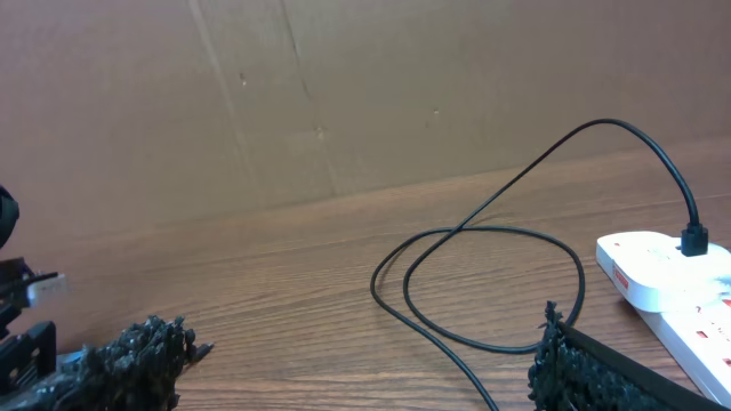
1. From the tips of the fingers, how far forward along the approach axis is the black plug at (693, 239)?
~152 millimetres
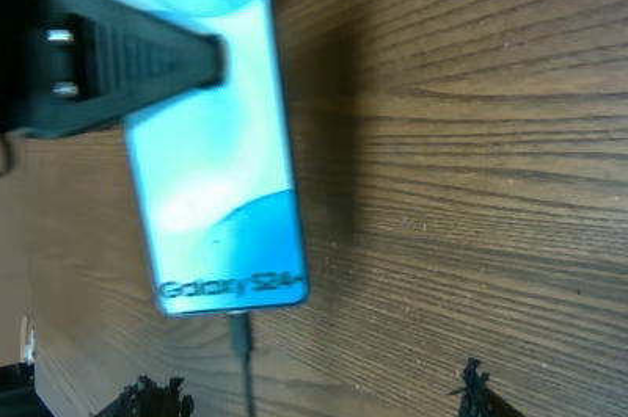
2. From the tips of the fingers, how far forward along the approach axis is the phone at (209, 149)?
~153 millimetres
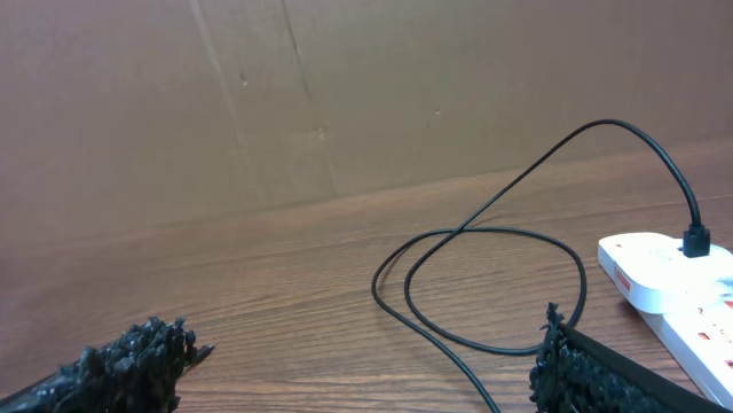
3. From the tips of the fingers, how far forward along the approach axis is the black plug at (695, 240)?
~152 millimetres
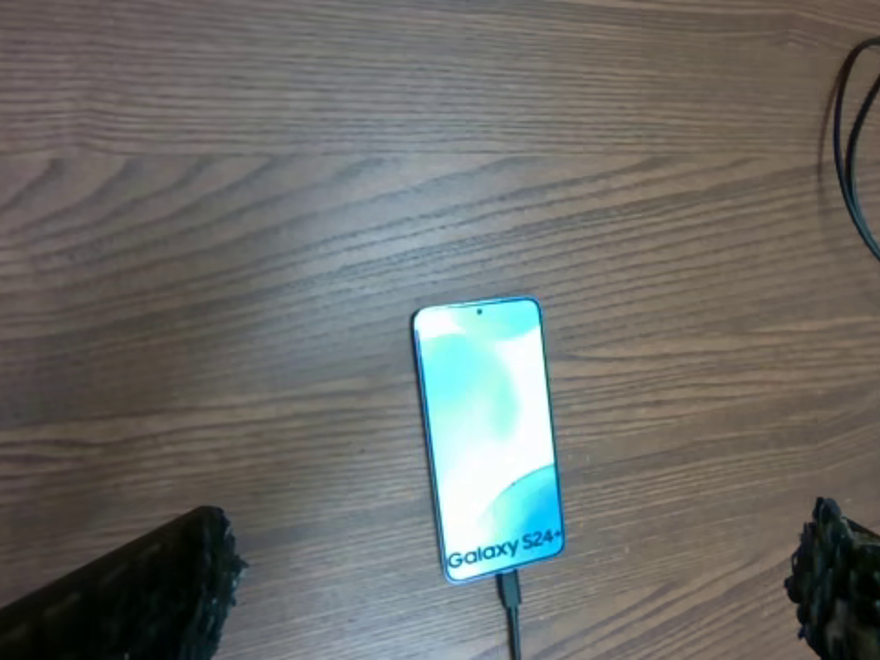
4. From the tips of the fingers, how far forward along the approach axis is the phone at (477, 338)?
~230 millimetres
